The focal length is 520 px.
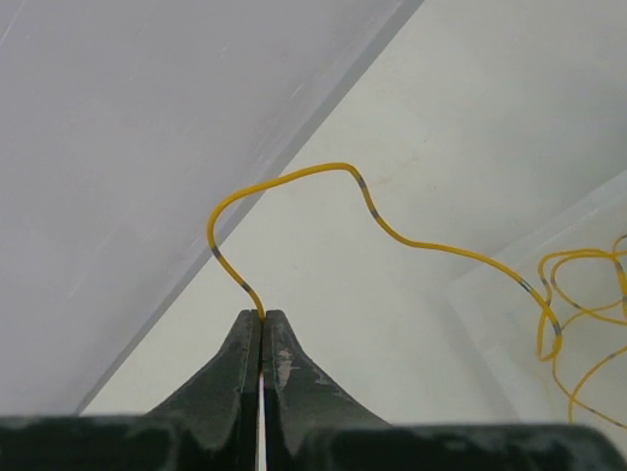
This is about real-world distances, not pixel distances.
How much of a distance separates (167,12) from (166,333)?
0.988 ft

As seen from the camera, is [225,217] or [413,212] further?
[225,217]

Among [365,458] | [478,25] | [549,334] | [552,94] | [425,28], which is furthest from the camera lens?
[425,28]

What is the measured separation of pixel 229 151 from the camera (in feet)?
1.496

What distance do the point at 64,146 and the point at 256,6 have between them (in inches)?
6.83

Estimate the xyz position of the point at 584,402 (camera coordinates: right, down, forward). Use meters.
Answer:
(0.151, 0.094, 0.299)

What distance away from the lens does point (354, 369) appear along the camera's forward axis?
38.5 centimetres

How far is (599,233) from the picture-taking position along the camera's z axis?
0.319 metres

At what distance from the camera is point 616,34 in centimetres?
34.3

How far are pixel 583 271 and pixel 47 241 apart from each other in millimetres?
388

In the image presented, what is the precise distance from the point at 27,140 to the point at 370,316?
0.901 feet

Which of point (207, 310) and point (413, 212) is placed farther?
point (207, 310)

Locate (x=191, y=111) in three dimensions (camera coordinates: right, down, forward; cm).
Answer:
(-9.7, -9.8, 40.9)

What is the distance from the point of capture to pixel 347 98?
45.4 cm

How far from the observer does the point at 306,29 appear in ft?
1.378

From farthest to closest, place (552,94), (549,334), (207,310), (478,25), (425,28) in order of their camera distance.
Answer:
(207,310) > (425,28) > (478,25) > (552,94) > (549,334)

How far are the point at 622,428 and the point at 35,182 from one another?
0.407 meters

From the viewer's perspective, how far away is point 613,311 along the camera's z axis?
0.995 feet

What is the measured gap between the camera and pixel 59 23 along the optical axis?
0.314m

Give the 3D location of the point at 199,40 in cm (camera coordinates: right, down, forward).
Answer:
(-8.3, -14.0, 37.4)

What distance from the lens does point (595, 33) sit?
35.1 cm

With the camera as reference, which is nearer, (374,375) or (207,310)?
(374,375)

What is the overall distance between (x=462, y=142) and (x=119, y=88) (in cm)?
24.7
